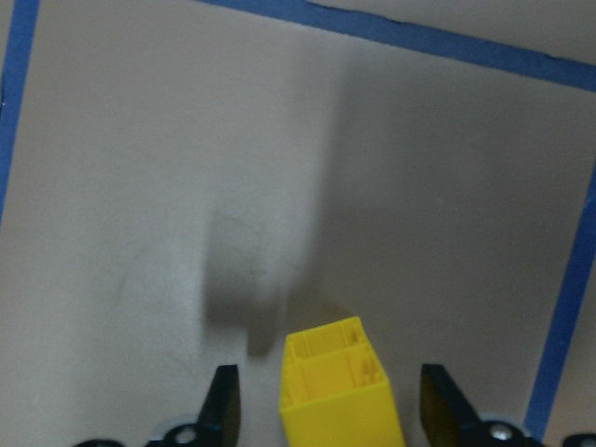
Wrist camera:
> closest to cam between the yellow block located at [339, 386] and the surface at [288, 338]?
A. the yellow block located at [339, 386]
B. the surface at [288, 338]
A. the yellow block located at [339, 386]
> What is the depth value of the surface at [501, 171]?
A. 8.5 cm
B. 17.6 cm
B. 17.6 cm
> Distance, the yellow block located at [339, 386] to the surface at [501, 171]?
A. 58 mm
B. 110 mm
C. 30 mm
B. 110 mm
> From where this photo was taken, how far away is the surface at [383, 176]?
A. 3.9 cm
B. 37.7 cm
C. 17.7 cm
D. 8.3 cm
C. 17.7 cm
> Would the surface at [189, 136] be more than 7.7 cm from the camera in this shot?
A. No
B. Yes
B. Yes
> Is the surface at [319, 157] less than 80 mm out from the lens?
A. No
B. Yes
A. No
